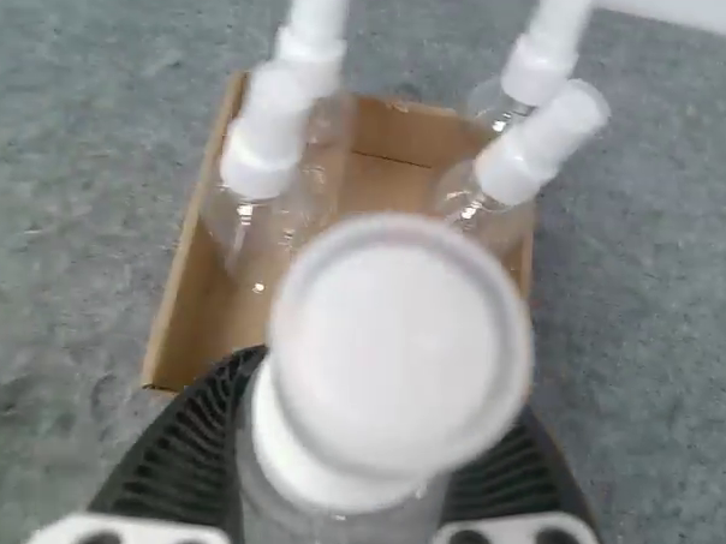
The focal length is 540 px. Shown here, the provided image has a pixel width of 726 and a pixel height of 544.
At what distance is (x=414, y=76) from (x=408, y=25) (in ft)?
0.155

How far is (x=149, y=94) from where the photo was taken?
1.098 ft

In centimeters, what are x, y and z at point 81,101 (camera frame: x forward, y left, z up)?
(33.1, 16.9, 10.3)

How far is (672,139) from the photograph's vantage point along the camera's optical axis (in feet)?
1.143

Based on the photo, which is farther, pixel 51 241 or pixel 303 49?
pixel 51 241

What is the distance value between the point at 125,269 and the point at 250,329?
78 millimetres

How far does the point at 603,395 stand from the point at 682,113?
0.207 meters

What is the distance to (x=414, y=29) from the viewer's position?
1.235ft

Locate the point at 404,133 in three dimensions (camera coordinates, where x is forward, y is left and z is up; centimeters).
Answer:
(30.0, -2.3, 7.7)

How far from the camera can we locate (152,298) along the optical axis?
0.947ft

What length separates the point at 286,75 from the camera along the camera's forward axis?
5.96 inches

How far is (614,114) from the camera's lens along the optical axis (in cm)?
35.1

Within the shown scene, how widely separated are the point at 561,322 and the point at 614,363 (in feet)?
0.111

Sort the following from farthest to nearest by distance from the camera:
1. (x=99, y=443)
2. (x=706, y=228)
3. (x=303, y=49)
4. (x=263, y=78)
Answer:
(x=706, y=228)
(x=99, y=443)
(x=303, y=49)
(x=263, y=78)

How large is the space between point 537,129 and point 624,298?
0.173 m

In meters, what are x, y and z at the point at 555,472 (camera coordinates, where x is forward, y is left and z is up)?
(0.089, -0.032, -0.033)

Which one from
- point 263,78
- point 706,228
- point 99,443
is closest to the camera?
point 263,78

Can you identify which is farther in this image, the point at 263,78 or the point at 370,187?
the point at 370,187

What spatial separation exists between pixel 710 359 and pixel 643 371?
4.1cm

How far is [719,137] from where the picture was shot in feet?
1.158

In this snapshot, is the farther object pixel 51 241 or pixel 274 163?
pixel 51 241

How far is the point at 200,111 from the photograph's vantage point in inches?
13.05

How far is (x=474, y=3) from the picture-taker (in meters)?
0.387
